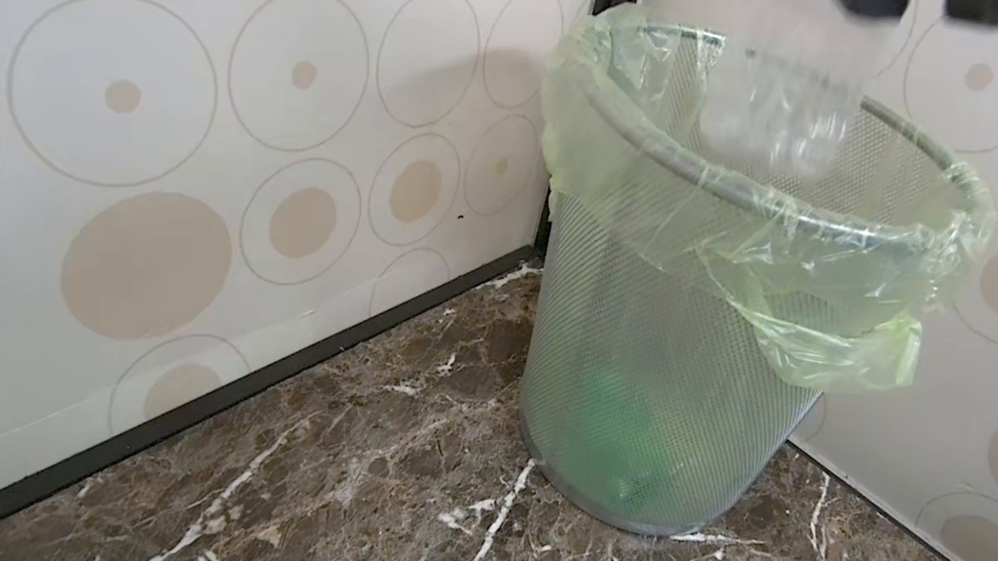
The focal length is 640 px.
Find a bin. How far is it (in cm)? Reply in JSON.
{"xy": [736, 292], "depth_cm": 33.9}
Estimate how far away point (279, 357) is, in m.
0.551
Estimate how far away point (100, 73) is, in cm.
34.5
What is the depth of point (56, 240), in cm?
37.4
